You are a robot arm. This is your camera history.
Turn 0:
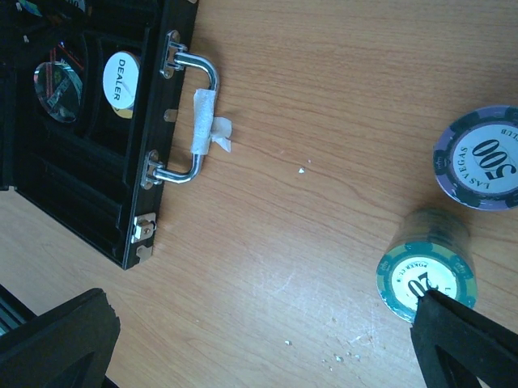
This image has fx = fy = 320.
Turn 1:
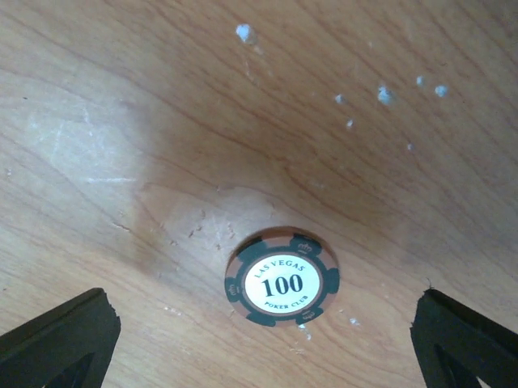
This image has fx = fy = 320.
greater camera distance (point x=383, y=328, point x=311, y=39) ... Point x=383, y=328
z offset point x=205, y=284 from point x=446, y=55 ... 31 millimetres
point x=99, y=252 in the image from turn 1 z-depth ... 108 millimetres
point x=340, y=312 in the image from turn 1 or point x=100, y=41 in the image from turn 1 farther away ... Point x=340, y=312 in the image from turn 1
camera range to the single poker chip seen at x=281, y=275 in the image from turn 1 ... 108 millimetres
